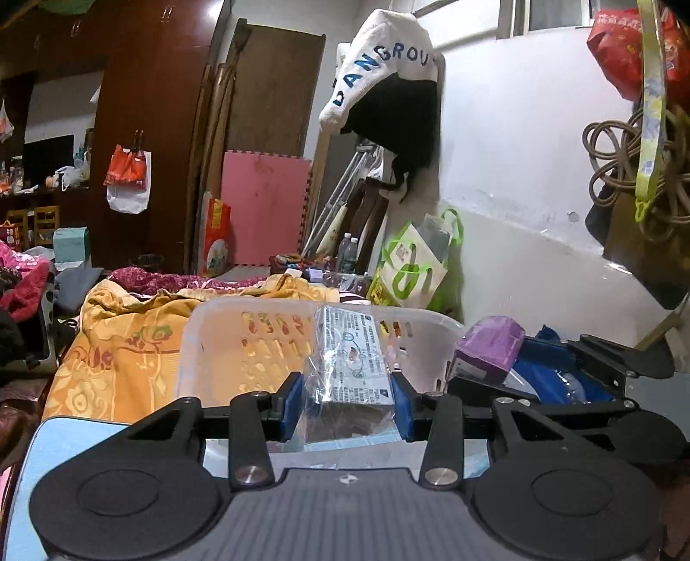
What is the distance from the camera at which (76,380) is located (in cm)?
58.3

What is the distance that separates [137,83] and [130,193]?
2.638 ft

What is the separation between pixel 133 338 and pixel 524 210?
1.152m

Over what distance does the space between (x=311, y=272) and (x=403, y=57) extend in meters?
1.104

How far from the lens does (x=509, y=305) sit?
0.852m

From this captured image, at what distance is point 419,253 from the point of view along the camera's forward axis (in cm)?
98.8

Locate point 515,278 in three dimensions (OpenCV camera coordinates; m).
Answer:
(0.490, -0.084, 0.831)

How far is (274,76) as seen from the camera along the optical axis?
2148 mm

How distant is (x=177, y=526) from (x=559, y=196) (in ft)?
3.036

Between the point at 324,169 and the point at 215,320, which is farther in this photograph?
the point at 324,169

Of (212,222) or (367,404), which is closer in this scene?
(367,404)

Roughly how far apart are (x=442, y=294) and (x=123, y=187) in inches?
82.49

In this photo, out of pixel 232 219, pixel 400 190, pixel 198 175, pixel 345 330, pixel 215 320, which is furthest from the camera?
pixel 232 219

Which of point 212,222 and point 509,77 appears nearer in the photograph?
point 509,77

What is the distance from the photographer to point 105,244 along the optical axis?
182.6cm

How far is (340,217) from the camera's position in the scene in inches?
69.38

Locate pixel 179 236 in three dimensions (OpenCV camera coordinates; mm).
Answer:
(-1180, -500, 2026)

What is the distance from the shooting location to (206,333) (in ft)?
0.841

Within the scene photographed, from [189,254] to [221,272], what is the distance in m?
0.330

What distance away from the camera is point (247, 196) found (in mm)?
2459

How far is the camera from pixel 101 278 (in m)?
1.049

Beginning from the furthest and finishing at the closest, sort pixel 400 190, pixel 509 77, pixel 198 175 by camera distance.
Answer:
pixel 198 175 → pixel 400 190 → pixel 509 77

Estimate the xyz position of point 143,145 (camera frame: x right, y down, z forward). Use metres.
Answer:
(-1.375, -1.102, 1.660)
